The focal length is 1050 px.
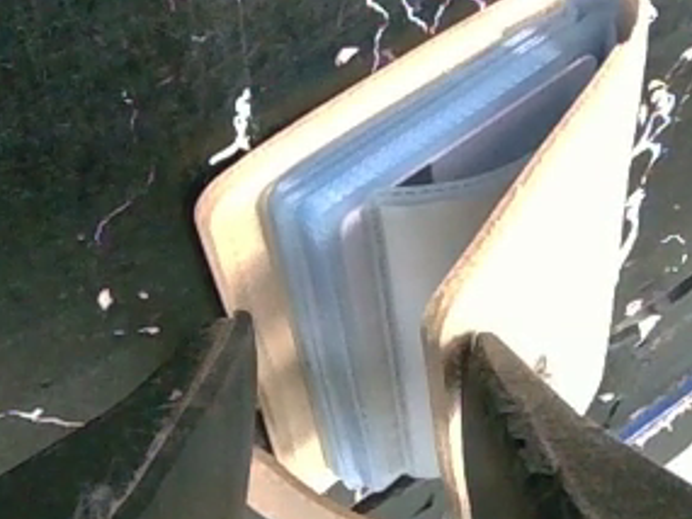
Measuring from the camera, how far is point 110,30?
0.126 m

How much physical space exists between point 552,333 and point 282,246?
46 millimetres

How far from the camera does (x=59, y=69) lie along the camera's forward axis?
0.409ft

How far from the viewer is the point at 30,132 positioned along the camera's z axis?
0.420 ft

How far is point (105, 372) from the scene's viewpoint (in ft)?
0.547

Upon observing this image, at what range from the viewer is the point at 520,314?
155 mm

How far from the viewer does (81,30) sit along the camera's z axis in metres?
0.123

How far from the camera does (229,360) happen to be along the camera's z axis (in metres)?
0.125

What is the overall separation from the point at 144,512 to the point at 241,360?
48 mm

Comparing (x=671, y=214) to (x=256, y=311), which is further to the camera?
(x=671, y=214)

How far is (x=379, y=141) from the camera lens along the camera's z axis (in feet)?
0.516

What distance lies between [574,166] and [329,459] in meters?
0.076

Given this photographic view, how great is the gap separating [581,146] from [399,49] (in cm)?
3.1

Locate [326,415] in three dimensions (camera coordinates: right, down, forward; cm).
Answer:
(-0.3, 2.7, 18.6)

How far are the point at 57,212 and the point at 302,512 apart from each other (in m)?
0.070

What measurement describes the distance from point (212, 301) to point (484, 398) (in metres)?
0.066

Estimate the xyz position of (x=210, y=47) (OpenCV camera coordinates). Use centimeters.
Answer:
(-1.8, -2.8, 13.7)

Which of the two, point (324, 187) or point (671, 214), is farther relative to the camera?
point (671, 214)

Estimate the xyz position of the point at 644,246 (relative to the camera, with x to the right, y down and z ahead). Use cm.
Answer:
(7.7, -0.4, 26.9)

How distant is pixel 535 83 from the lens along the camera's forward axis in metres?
0.165
